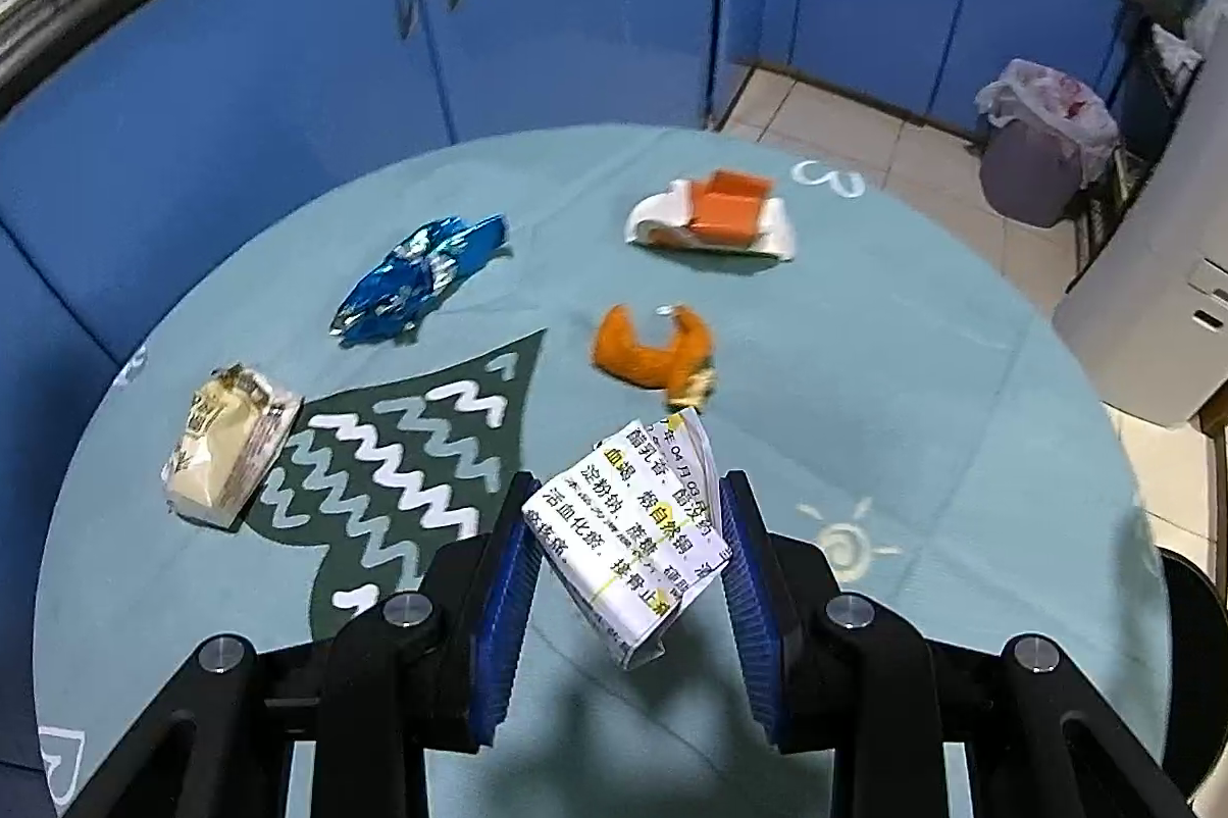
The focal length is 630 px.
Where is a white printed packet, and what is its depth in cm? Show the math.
Pixel: (628, 534)
Edges: (596, 448), (695, 597)
Apparent size = sqrt((695 - 596)**2 + (597 - 448)**2) = 179 px
Real size ~ 3.1 cm
Depth = focal length * real size / apparent size = 630 * 3.1 / 179 = 10.9 cm
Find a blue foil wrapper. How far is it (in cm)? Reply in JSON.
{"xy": [447, 249], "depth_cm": 29.3}
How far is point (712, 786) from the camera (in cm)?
17.2
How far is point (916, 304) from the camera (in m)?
0.292
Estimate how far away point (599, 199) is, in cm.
34.2
